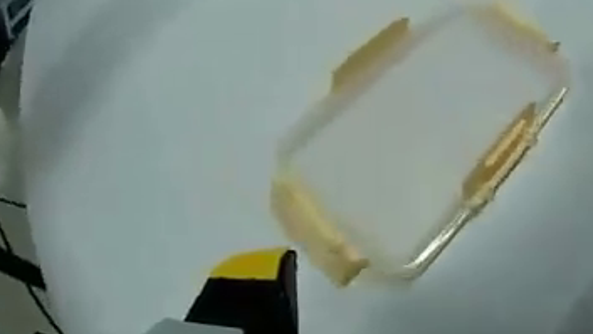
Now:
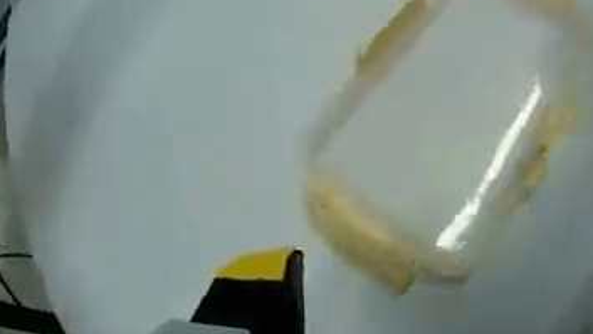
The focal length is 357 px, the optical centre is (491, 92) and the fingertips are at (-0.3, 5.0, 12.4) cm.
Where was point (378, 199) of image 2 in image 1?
[339, 202]
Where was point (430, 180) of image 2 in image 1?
[393, 194]
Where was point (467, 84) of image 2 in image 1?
[440, 109]
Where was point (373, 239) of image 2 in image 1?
[328, 235]
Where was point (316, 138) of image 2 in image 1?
[290, 143]
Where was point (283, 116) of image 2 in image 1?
[267, 119]
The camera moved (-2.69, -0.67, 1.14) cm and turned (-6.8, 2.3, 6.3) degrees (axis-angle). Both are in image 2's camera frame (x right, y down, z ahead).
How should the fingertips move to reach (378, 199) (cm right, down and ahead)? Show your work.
Same point in image 1: (339, 202)
Lens distortion: too large to triangulate
Depth by eye ≈ 16.7 cm
Right of the camera ≈ -5.7 cm
Down from the camera ≈ 5.4 cm
From the fingertips = (right, down, depth) - fingertips = (-5.7, 5.4, 16.7) - (-0.3, 5.0, 12.4) = (-5.4, 0.4, 4.3) cm
Would closing now pinch that exact spot? no
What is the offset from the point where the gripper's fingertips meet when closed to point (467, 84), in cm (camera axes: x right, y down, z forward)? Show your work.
Same point in image 1: (440, 109)
Lens distortion: small
Corrected for the turn = (440, 109) rotated by (6.8, -2.3, -6.3) degrees = (425, 73)
Shift in x = 425 - 467 = -42 px
Pixels from centre = 425 - 491 = -66 px
Depth = (focal length · move right - pixels from centre · move ahead) / shift = (357 · (-2.69) - (-66) · 1.14) / (-42) = (-960.33 - (-75.24)) / (-42) = -885.09 / (-42) = 21.1 cm
Right of the camera = (x - centre x) · depth / focal length = (467 - 491) · 21.1 / 357 = -1.4 cm
Down from the camera = (y - centre y) · depth / focal length = (84 - 92) · 21.1 / 357 = -0.5 cm
From the fingertips = (right, down, depth) - fingertips = (-1.4, -0.5, 21.1) - (-0.3, 5.0, 12.4) = (-1.1, -5.5, 8.7) cm
Would closing now pinch that exact spot? no
